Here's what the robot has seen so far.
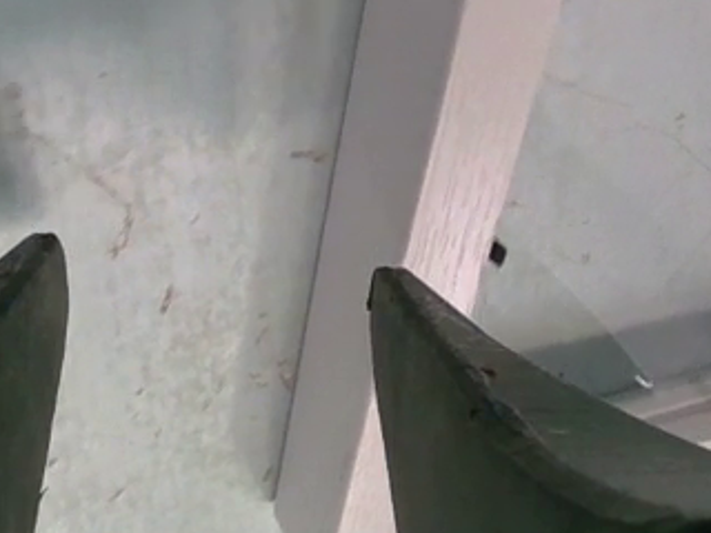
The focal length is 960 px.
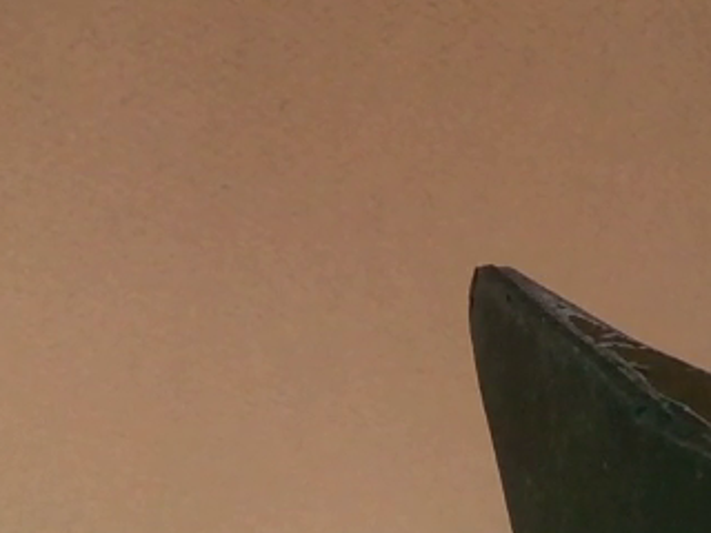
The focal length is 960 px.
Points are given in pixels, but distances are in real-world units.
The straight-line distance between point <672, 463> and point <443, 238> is 6.0 inches.
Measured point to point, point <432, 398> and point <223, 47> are 4.6 inches apart.
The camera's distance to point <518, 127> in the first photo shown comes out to 6.0 inches.
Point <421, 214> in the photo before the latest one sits 6.1 inches from the camera.
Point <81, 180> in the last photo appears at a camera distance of 7.5 inches.
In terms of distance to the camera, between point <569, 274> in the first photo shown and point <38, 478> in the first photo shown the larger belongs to point <569, 274> in the first photo shown.
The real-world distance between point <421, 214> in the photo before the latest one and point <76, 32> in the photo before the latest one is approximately 2.4 inches.
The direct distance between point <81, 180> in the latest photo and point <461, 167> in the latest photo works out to 3.6 inches.
